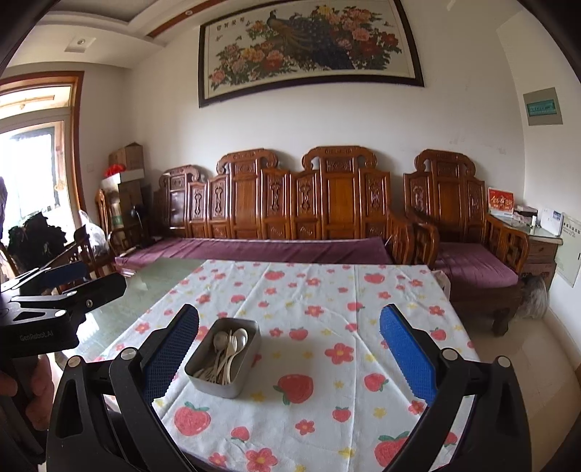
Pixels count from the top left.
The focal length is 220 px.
Q1. Camera distance of the surface at x=430, y=320?
A1. The surface at x=430, y=320 sits about 20.5 in away.

Q2. I want to know how far the surface at x=205, y=169 is from the camera.
A2. Roughly 69.2 in.

Q3. Can you tell how far the surface at x=382, y=137 is from the camera?
A3. About 52.7 in.

Q4. From this vantage point, how far off is the surface at x=266, y=425?
A4. Depth: 12.2 in.

Q5. Which sits closer to the camera, the surface at x=195, y=410 or the surface at x=378, y=84, in this frame?
A5. Going with the surface at x=195, y=410.

Q6. From the viewpoint of this shot, is the surface at x=403, y=419 under 25 in away?
A6. yes

